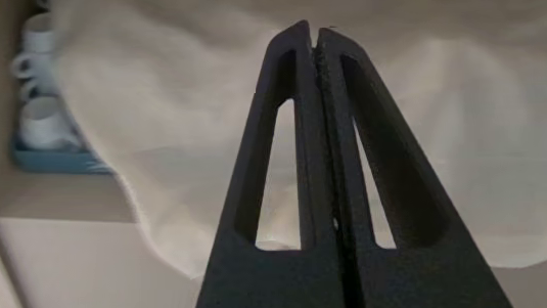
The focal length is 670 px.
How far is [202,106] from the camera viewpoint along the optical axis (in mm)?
847

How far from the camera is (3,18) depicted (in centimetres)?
87.7

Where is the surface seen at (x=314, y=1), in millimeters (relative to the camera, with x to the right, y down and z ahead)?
(53, -201, 857)

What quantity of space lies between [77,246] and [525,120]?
607 millimetres

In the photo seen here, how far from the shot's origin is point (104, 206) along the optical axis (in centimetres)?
89.9

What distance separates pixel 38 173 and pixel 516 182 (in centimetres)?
64.2

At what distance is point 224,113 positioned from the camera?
2.779 feet

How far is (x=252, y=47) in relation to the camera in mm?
819

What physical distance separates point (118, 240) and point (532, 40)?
593 millimetres

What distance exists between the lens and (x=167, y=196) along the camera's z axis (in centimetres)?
87.1

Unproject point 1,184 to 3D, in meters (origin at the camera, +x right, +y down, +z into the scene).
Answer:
(-0.370, 0.040, 0.901)

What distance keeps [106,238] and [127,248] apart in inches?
1.21

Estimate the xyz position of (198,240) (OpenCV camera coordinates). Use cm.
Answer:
(-9.6, 10.8, 86.2)

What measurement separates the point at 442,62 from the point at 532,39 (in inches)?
4.97

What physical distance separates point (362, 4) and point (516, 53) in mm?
203

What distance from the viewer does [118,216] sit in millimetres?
886

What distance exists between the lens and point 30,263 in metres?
0.95

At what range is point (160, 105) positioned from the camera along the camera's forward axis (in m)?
0.85
